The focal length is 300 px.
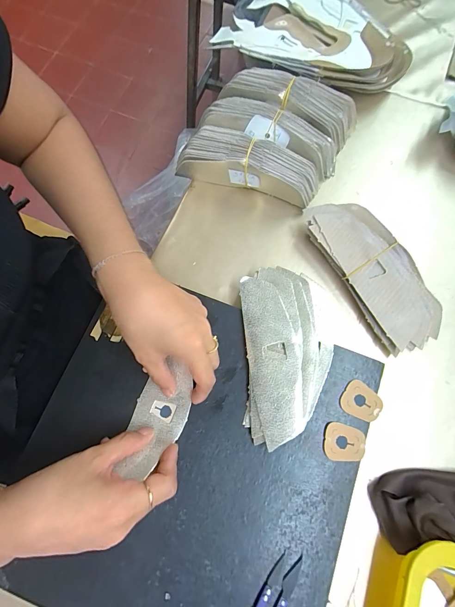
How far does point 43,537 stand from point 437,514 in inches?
12.88

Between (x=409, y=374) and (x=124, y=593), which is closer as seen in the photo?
(x=124, y=593)

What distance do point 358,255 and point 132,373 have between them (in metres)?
0.28

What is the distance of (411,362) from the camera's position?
1.102ft

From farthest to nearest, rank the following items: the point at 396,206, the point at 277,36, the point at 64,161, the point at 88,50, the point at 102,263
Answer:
the point at 88,50, the point at 277,36, the point at 396,206, the point at 64,161, the point at 102,263

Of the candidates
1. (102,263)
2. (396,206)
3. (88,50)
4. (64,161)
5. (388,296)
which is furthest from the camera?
(88,50)

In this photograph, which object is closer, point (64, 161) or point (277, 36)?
point (64, 161)

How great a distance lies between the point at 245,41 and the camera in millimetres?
438

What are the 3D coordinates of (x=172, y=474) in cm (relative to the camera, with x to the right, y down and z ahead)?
(-4.5, 14.0, 24.5)

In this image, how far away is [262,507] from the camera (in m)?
0.28

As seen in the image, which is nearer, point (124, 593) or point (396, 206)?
point (124, 593)

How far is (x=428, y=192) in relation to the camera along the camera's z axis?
39.9 centimetres

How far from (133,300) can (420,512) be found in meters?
0.32

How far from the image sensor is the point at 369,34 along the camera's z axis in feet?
1.44

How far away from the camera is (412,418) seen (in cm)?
32.5

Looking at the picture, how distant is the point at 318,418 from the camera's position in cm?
29.7

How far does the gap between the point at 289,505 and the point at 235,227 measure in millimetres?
302

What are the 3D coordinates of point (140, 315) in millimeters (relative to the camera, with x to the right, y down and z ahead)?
(-71, 10, 242)

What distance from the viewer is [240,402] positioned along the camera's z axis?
301 millimetres

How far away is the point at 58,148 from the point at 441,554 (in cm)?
49.5

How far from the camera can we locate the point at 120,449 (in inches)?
10.01

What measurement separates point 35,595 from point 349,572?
0.923 ft

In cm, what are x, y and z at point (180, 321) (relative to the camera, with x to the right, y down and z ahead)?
(-3.9, 1.5, 24.7)
